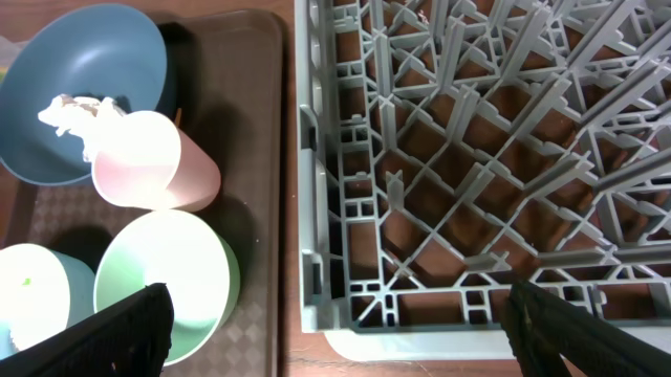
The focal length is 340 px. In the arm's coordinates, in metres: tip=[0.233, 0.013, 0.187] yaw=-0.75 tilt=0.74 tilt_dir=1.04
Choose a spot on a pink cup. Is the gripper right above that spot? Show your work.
Pink cup: pixel (157, 173)
Where the gripper would land: (378, 297)
Offset right in the image ≈ -0.183 m
Offset up in the image ≈ 0.100 m
Image right, in the arm's axes = (cos(yaw), sin(yaw)) = (cos(-0.75), sin(-0.75)) = (0.732, -0.682)
Image up, in the arm's axes = (-sin(yaw), cos(yaw)) = (0.682, 0.732)
Move = offset right × image right + offset up × image up = -0.183 × (0.732, -0.682) + 0.100 × (0.682, 0.732) = (-0.066, 0.198) m
Goal = tip + move = (0.233, 0.013) + (-0.066, 0.198) = (0.167, 0.211) m
Distance to move = √((-0.066)² + 0.198²) = 0.209 m
Lined up (within 0.02 m)? 0.209 ≥ 0.02, so no
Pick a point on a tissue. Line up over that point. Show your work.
Tissue: pixel (85, 116)
Where the gripper would land: (378, 297)
Offset right in the image ≈ -0.299 m
Offset up in the image ≈ 0.176 m
Image right, in the arm's axes = (cos(yaw), sin(yaw)) = (cos(-0.75), sin(-0.75)) = (0.732, -0.682)
Image up, in the arm's axes = (-sin(yaw), cos(yaw)) = (0.682, 0.732)
Move = offset right × image right + offset up × image up = -0.299 × (0.732, -0.682) + 0.176 × (0.682, 0.732) = (-0.099, 0.333) m
Goal = tip + move = (0.233, 0.013) + (-0.099, 0.333) = (0.134, 0.346) m
Distance to move = √((-0.099)² + 0.333²) = 0.347 m
Lined up before moving (within 0.02 m)? 0.347 ≥ 0.02, so no
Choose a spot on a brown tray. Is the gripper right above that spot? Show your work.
Brown tray: pixel (224, 46)
Where the gripper would land: (378, 297)
Offset right in the image ≈ -0.161 m
Offset up in the image ≈ 0.260 m
Image right, in the arm's axes = (cos(yaw), sin(yaw)) = (cos(-0.75), sin(-0.75)) = (0.732, -0.682)
Image up, in the arm's axes = (-sin(yaw), cos(yaw)) = (0.682, 0.732)
Move = offset right × image right + offset up × image up = -0.161 × (0.732, -0.682) + 0.260 × (0.682, 0.732) = (0.059, 0.300) m
Goal = tip + move = (0.233, 0.013) + (0.059, 0.300) = (0.292, 0.313) m
Distance to move = √(0.059² + 0.300²) = 0.306 m
Lined up (within 0.02 m)? 0.306 ≥ 0.02, so no
